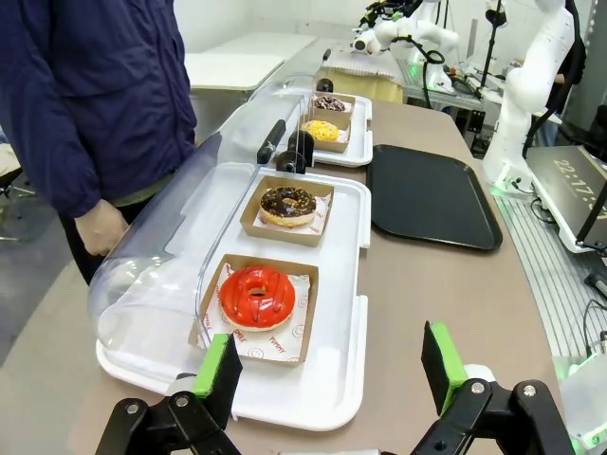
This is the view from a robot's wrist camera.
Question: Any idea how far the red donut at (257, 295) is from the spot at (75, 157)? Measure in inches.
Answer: 14.6 inches

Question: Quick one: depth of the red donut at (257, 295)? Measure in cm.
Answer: 43.7 centimetres

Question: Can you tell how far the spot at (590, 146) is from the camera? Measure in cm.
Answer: 151.8 centimetres

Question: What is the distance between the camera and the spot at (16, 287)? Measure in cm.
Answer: 137.7 centimetres

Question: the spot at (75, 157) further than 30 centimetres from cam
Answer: yes

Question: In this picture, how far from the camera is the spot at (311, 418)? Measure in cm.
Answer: 30.8 centimetres

